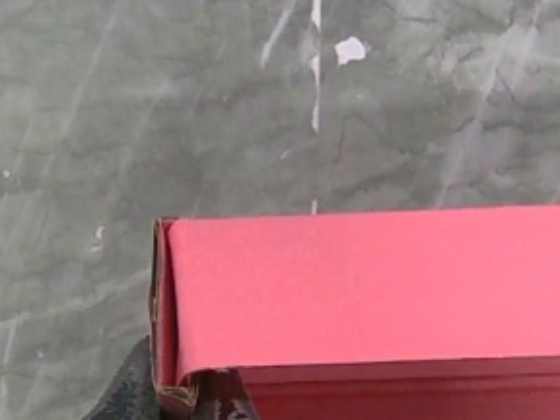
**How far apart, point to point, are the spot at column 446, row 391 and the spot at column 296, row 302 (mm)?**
about 86mm

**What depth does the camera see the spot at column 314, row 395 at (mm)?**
about 179mm

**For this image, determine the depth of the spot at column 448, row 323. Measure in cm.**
about 10.6cm

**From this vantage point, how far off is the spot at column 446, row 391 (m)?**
about 0.181m

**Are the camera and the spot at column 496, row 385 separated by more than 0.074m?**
yes

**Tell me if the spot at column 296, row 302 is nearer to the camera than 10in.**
yes

